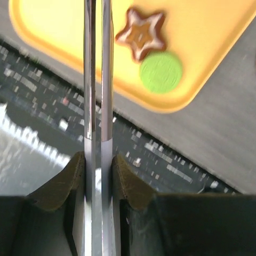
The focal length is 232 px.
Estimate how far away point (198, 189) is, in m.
0.306
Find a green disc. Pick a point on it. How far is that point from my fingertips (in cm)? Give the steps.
Where the fingertips would meet: pixel (97, 158), depth ~ 14.9 cm
Green disc: pixel (160, 72), depth ~ 23.5 cm
Forward = object depth - fingertip depth = 23.5 - 14.9 = 8.6 cm
Right of the fingertips ~ 6.2 cm
Down from the fingertips ~ -7.8 cm
Straight-line distance = sqrt(forward**2 + right**2 + down**2) = sqrt(8.6**2 + 6.2**2 + (-7.8)**2) = 13.2 cm
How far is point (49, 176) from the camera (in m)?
0.389
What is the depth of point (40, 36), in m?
0.266
